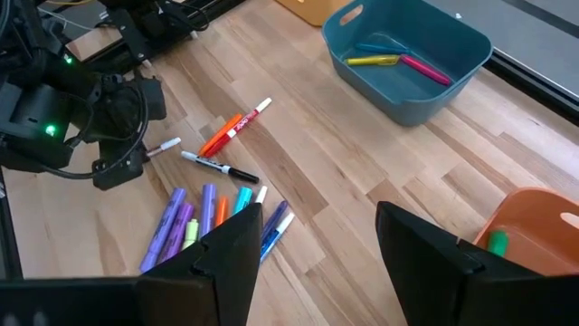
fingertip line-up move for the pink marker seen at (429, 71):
right by 19.3 cm and up by 3.1 cm
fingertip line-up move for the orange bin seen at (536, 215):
right by 24.8 cm and down by 10.6 cm
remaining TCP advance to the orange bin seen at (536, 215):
17.6 cm
